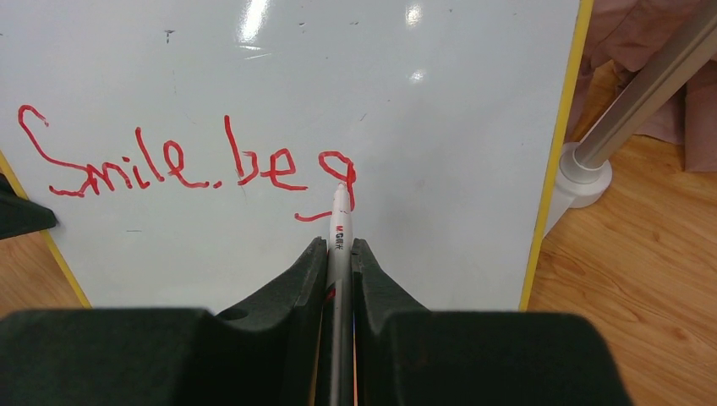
(1) Point to a marker, then give the depth in cm. Answer 'n/a' if you can't see it.
Solution: (338, 222), 16cm
